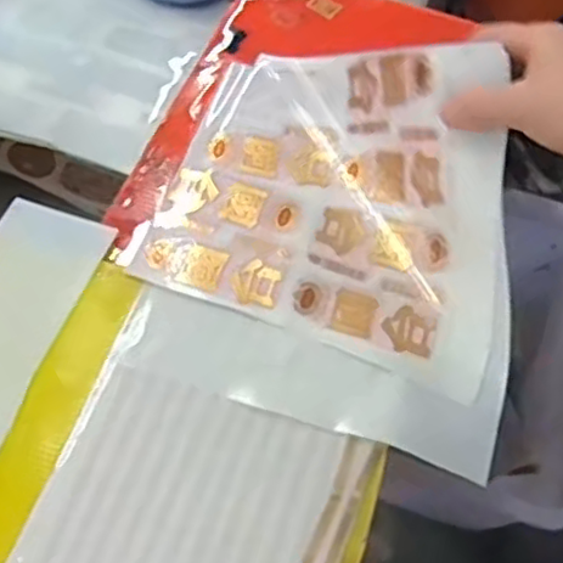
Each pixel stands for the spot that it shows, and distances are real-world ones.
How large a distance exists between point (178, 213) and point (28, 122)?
0.184m

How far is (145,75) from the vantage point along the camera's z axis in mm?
617

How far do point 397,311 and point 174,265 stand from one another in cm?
13.9

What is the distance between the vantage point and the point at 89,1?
0.661 m

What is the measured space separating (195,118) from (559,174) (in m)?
0.243

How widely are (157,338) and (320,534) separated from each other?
0.143 metres

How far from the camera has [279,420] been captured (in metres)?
0.428

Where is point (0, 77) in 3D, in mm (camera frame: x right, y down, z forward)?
(-229, -166, 616)

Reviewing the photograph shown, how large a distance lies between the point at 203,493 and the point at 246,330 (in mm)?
96

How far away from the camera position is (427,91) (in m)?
0.451

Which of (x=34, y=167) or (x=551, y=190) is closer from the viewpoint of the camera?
(x=551, y=190)

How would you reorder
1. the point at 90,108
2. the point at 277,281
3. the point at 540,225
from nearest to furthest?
the point at 277,281 → the point at 90,108 → the point at 540,225

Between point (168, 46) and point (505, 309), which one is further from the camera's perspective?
point (168, 46)

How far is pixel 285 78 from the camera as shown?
53.8 centimetres

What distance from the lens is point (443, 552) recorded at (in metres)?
1.071

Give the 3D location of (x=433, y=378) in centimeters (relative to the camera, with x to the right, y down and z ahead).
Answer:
(8.6, 5.5, 43.9)

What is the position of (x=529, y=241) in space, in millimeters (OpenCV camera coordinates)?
(364, -59, 1141)

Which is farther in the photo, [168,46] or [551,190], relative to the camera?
[168,46]

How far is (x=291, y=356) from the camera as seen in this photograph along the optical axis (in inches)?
17.57

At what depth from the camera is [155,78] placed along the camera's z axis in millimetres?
615

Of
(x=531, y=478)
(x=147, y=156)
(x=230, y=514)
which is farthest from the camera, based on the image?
(x=531, y=478)

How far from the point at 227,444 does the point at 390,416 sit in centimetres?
9.2

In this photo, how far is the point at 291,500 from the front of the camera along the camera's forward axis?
0.412m
